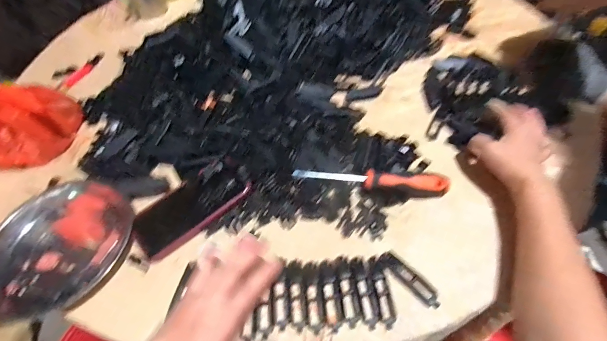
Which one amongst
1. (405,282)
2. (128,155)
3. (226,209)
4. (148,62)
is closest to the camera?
(405,282)

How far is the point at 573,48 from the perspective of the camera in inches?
19.64

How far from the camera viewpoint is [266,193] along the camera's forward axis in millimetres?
435

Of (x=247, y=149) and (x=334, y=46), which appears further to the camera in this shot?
(x=334, y=46)

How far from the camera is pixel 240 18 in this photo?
619 mm

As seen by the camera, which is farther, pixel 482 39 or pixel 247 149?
pixel 482 39

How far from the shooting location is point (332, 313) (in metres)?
0.34

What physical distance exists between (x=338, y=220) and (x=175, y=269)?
21.8cm

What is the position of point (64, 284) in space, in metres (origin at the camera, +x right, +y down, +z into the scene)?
(-0.298, 0.143, 0.388)

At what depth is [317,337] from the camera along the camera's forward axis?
33.5cm

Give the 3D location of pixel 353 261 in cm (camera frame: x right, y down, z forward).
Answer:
(6.0, 11.0, 37.5)

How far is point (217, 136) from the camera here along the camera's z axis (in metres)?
0.48

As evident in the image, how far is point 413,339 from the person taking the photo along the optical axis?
33.3cm

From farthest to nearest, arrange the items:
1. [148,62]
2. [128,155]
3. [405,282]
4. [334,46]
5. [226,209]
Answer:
[148,62]
[334,46]
[128,155]
[226,209]
[405,282]

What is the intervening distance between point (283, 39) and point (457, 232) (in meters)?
0.44

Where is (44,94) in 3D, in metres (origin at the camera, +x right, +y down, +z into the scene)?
(-0.431, -0.126, 0.517)

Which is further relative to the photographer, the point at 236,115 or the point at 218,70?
the point at 218,70

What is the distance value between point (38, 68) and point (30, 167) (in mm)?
388

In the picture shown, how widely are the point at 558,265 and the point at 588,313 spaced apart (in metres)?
0.04

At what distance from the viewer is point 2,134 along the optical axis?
0.48 m

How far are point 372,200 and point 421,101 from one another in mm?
225

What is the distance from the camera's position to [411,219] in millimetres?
410

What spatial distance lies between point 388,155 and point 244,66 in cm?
33.2
